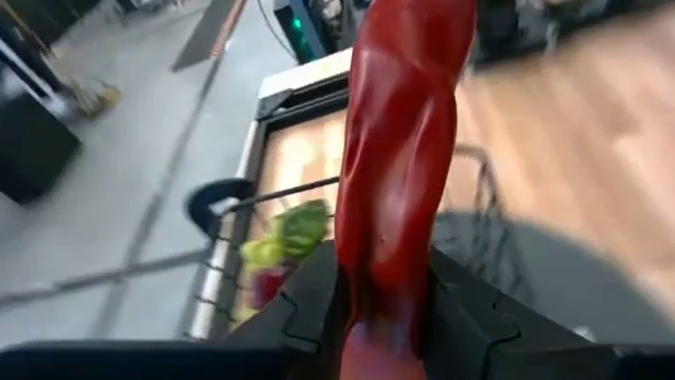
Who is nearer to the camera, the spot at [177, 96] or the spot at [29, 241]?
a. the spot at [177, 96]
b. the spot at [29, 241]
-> b
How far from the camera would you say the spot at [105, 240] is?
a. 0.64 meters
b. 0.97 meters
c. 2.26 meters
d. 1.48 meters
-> c
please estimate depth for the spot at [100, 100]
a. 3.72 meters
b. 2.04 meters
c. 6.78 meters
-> a
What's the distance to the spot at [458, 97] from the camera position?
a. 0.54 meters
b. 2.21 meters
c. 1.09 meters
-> a
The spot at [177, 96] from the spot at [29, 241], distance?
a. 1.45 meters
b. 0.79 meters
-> a
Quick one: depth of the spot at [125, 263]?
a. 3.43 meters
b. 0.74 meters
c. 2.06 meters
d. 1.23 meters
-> c
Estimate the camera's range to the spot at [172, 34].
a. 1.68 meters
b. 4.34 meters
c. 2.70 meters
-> b
